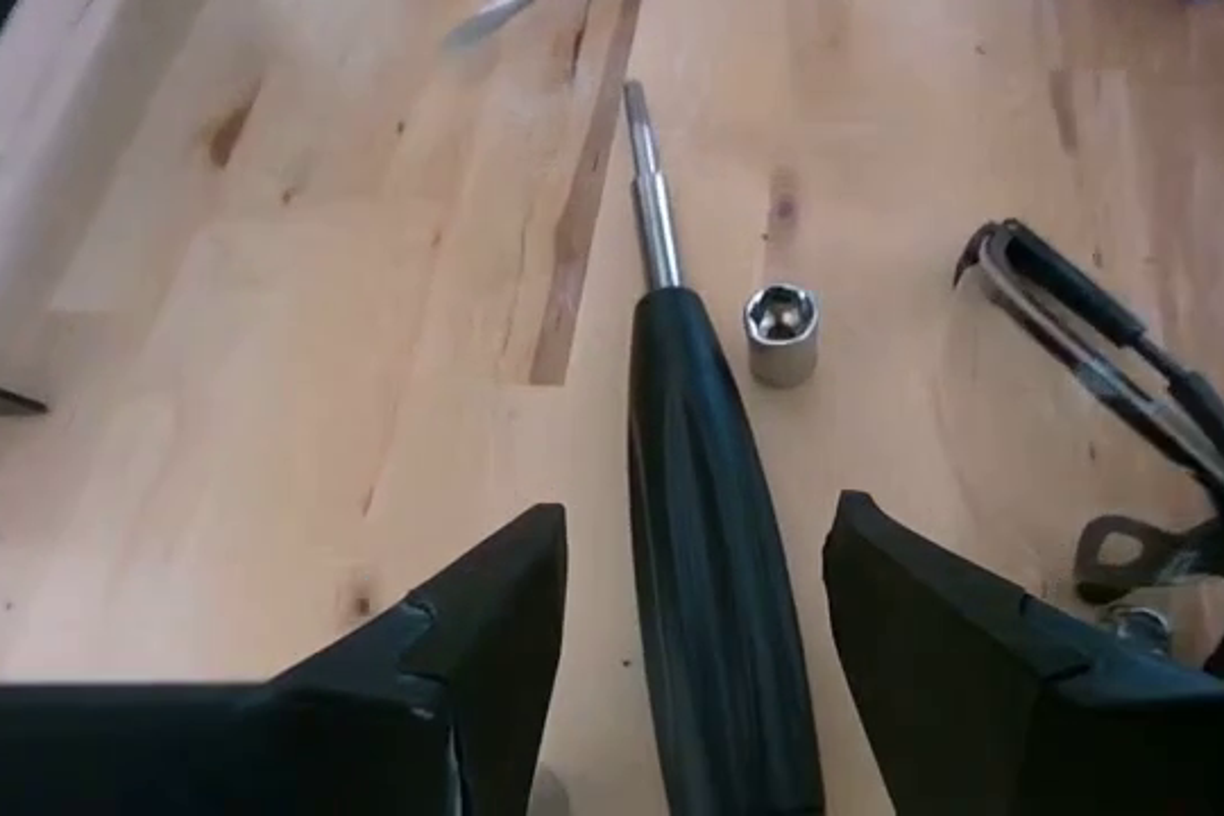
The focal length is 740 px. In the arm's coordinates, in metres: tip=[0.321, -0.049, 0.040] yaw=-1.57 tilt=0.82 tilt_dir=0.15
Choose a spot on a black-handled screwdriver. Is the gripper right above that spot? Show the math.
Black-handled screwdriver: at (717, 601)
Going straight down, the gripper lands at: (709, 584)
Error right in the picture ≈ 0.002 m
Error up in the picture ≈ -0.003 m
Picture right, in the arm's axes = (cos(yaw), sin(yaw)) = (cos(-1.57), sin(-1.57)) = (0.001, -1.000)
Picture up, in the arm's axes = (-sin(yaw), cos(yaw)) = (1.000, 0.001)
Move = error right * picture right + error up * picture up = 0.002 * (0.001, -1.000) + (-0.003) * (1.000, 0.001) = (-0.003, -0.002) m
New position = tip + move = (0.321, -0.049) + (-0.003, -0.002) = (0.318, -0.051) m
Distance to move = sqrt((-0.003)^2 + (-0.002)^2) = 0.004 m
Lined up (within 0.02 m)? 0.004 < 0.02, so yes
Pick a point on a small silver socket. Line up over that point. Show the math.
Small silver socket: at (783, 309)
Going straight down, the gripper lands at: (709, 584)
Error right in the picture ≈ 0.019 m
Error up in the picture ≈ 0.061 m
Picture right, in the arm's axes = (cos(yaw), sin(yaw)) = (cos(-1.57), sin(-1.57)) = (0.001, -1.000)
Picture up, in the arm's axes = (-sin(yaw), cos(yaw)) = (1.000, 0.001)
Move = error right * picture right + error up * picture up = 0.019 * (0.001, -1.000) + 0.061 * (1.000, 0.001) = (0.061, -0.019) m
New position = tip + move = (0.321, -0.049) + (0.061, -0.019) = (0.382, -0.068) m
Distance to move = sqrt(0.061^2 + (-0.019)^2) = 0.064 m
Lined up before moving (within 0.02 m)? 0.064 >= 0.02, so no
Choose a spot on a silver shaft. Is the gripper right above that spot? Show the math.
Silver shaft: at (651, 189)
Going straight down, the gripper lands at: (709, 584)
Error right in the picture ≈ -0.011 m
Error up in the picture ≈ 0.112 m
Picture right, in the arm's axes = (cos(yaw), sin(yaw)) = (cos(-1.57), sin(-1.57)) = (0.001, -1.000)
Picture up, in the arm's axes = (-sin(yaw), cos(yaw)) = (1.000, 0.001)
Move = error right * picture right + error up * picture up = -0.011 * (0.001, -1.000) + 0.112 * (1.000, 0.001) = (0.112, 0.011) m
New position = tip + move = (0.321, -0.049) + (0.112, 0.011) = (0.433, -0.038) m
Distance to move = sqrt(0.112^2 + 0.011^2) = 0.113 m
Lined up (within 0.02 m)? 0.113 >= 0.02, so no
